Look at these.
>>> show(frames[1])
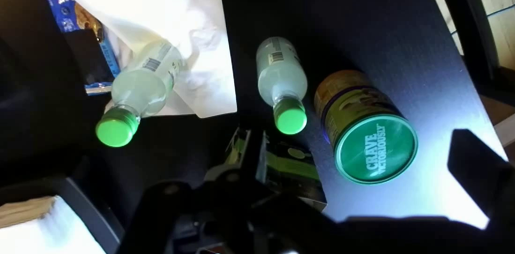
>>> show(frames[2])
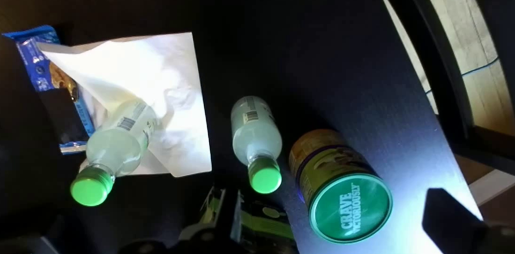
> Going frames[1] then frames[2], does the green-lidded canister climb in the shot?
no
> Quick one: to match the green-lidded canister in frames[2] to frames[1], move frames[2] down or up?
up
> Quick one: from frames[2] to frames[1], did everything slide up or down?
up
